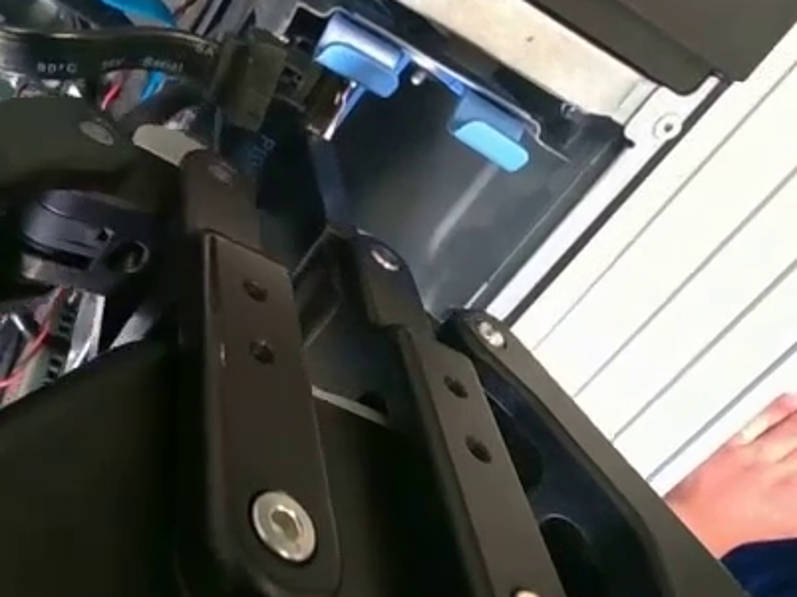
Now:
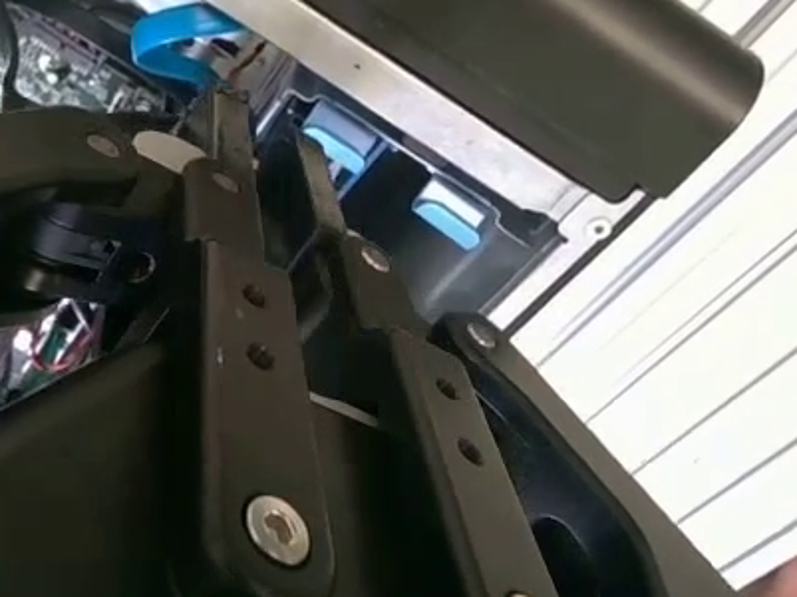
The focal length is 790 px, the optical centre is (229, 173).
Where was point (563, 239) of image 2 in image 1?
[628, 144]
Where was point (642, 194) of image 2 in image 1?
[717, 80]
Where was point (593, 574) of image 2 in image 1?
on the gripper
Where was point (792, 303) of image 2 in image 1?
[714, 205]
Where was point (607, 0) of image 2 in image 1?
out of view
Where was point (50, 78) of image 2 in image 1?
out of view
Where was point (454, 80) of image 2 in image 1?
out of view
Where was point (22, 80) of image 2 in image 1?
out of view
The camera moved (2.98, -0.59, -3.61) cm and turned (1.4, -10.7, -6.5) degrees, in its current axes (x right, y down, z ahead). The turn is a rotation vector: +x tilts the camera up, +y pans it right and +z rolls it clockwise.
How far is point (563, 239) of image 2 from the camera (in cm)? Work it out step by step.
In image 1: (628, 144)
Lens distortion: small
With the camera's turn undone = (628, 144) rotated by (-1.4, 10.7, 6.5) degrees = (835, 221)
Parallax in x = 835 - 563 = 272 px
Pixels from centre = 835 - 229 = 606 px
Depth = (focal length × move right - pixels from centre × move ahead) / parallax = (790 × 2.98 - 606 × (-3.61)) / 272 = (2354.2 - (-2187.66)) / 272 = 4541.86 / 272 = 16.7 cm
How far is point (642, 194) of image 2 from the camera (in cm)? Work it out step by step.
In image 1: (717, 80)
Lens distortion: small
With the camera's turn undone = (717, 80) rotated by (-1.4, 10.7, 6.5) degrees = (957, 160)
Parallax in x = 957 - 642 = 315 px
Pixels from centre = 957 - 229 = 728 px
Depth = (focal length × move right - pixels from centre × move ahead) / parallax = (790 × 2.98 - 728 × (-3.61)) / 315 = (2354.2 - (-2628.08)) / 315 = 4982.28 / 315 = 15.8 cm
